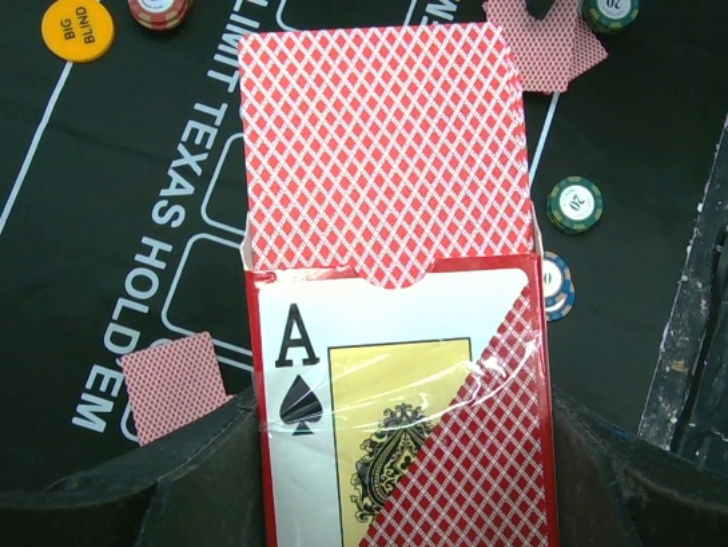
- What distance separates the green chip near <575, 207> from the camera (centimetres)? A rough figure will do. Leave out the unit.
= 38
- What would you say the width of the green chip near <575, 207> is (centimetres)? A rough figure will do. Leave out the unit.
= 4
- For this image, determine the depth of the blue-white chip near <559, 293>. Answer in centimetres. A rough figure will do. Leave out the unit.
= 37
